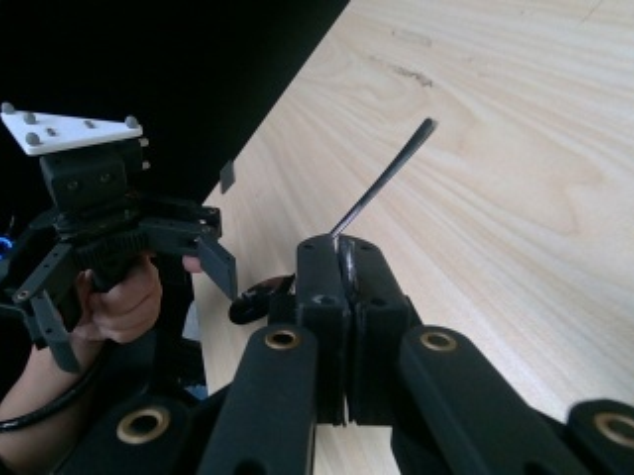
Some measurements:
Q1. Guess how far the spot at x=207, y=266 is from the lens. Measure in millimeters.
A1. 259 mm

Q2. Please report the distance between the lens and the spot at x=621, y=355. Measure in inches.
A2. 5.7 in

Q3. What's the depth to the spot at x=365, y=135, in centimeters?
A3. 30.8 cm

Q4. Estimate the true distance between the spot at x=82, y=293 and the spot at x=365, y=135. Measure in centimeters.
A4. 22.2 cm

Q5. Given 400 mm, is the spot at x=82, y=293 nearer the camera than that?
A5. yes

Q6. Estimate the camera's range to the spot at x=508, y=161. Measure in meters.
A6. 0.210 m

